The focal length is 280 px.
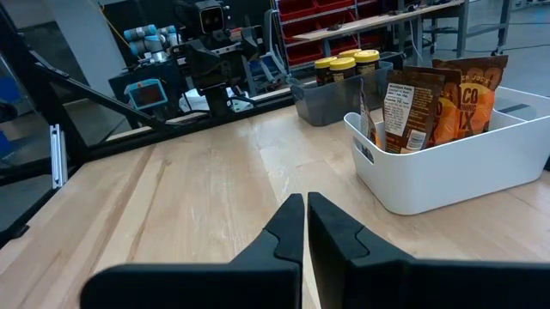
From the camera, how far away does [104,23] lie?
431.9 cm

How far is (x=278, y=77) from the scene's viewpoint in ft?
10.74

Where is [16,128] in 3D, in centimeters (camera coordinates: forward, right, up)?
(409.9, -385.5, 39.0)

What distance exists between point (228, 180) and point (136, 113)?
360 millimetres

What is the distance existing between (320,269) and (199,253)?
271 mm

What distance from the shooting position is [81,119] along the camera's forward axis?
4.31 m

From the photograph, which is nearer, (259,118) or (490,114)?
(490,114)

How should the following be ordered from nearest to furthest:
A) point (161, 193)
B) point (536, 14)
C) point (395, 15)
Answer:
point (161, 193)
point (395, 15)
point (536, 14)

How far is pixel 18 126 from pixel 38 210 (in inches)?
195.12

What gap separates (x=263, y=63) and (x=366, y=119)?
2916mm

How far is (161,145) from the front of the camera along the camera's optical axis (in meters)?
0.68

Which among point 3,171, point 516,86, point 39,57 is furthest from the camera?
point 516,86

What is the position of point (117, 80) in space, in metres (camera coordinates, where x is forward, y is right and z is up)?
(2.573, -1.482, 0.691)

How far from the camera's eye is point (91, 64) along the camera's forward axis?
176.07 inches

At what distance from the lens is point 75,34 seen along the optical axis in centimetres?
429.5

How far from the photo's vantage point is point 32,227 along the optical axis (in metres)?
0.46

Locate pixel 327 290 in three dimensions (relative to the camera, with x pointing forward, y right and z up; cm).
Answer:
(7.4, 1.4, -3.6)

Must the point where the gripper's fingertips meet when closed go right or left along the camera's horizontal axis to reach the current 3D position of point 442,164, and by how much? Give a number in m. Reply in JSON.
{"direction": "right", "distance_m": 0.147}

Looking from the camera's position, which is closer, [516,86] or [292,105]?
[292,105]

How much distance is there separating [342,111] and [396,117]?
207 millimetres

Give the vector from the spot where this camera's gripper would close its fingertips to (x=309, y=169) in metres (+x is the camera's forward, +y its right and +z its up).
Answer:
(0.323, 0.040, -0.004)

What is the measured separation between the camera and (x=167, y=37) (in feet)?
8.98

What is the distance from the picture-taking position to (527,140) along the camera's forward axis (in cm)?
26.8

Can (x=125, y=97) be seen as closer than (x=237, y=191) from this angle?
No

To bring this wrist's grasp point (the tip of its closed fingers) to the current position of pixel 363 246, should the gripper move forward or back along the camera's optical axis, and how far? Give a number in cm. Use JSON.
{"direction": "back", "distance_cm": 4.5}

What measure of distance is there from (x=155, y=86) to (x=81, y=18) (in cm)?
291.8

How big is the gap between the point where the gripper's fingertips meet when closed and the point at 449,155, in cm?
21.5
